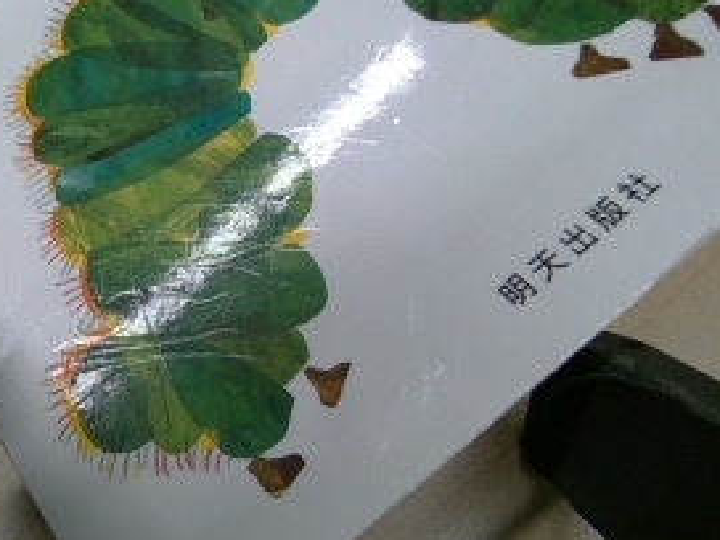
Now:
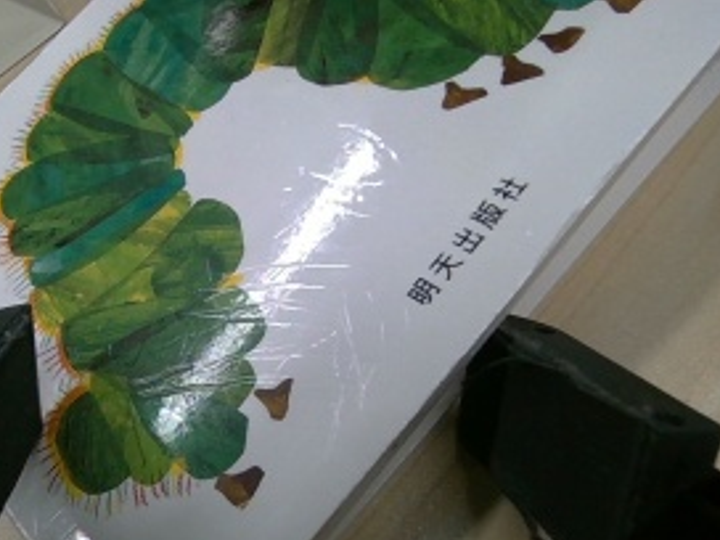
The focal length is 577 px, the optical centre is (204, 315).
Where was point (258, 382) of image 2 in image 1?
[310, 359]
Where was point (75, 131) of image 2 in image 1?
[123, 22]
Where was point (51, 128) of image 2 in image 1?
[94, 13]
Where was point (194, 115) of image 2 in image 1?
[270, 28]
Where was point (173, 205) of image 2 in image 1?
[233, 133]
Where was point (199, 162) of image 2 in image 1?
[270, 88]
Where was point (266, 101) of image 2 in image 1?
[359, 27]
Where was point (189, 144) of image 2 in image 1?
[259, 62]
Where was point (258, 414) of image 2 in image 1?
[305, 396]
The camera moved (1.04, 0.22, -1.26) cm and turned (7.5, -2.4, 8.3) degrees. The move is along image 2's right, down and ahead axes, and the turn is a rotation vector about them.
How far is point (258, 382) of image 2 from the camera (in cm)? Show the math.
In image 1: (310, 359)
Lens distortion: small
With the camera's turn undone = (310, 359) rotated by (-7.5, 2.4, -8.3) degrees = (348, 419)
Parallax in x = 348 - 258 = 90 px
Pixels from centre = 348 - 204 = 144 px
Depth = (focal length × move right - pixels from centre × move ahead) / parallax = (577 × 1.04 - 144 × (-1.26)) / 90 = (600.08 - (-181.44)) / 90 = 781.52 / 90 = 8.7 cm
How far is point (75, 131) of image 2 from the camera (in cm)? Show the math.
In image 1: (123, 22)
Lens distortion: small
With the camera's turn undone = (123, 22) rotated by (-7.5, 2.4, -8.3) degrees = (117, 125)
Parallax in x = 117 - 75 = 42 px
Pixels from centre = 117 - 204 = -87 px
Depth = (focal length × move right - pixels from centre × move ahead) / parallax = (577 × 1.04 - (-87) × (-1.26)) / 42 = (600.08 - 109.62) / 42 = 490.46 / 42 = 11.7 cm
